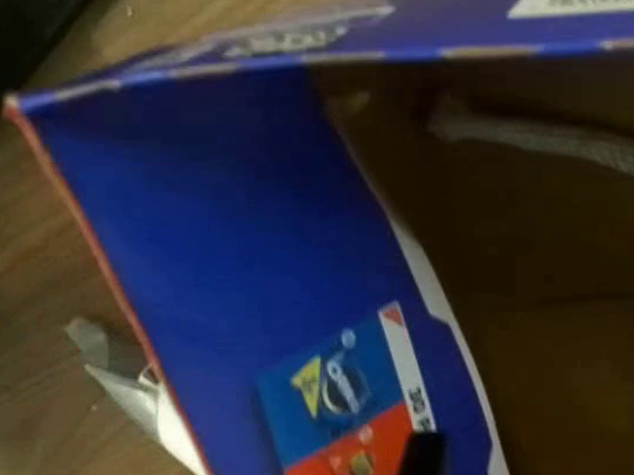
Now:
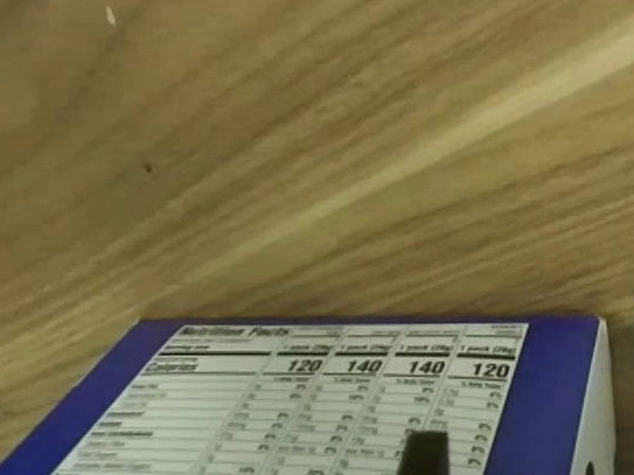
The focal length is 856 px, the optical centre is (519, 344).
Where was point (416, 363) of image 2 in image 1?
out of view
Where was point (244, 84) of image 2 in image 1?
out of view
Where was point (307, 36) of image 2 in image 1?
out of view
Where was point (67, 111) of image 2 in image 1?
out of view
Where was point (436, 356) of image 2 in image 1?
out of view
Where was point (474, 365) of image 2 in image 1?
out of view
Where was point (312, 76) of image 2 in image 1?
out of view
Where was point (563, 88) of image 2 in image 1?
out of view
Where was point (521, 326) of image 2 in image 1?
out of view
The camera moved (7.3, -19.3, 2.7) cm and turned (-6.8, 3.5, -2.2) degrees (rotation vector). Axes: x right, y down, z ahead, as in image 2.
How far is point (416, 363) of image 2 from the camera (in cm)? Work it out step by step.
In image 1: out of view, so can't triangulate
Depth by eye ≈ 25.0 cm
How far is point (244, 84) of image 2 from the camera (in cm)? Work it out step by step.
In image 1: out of view, so can't triangulate
Depth by eye ≈ 23.7 cm
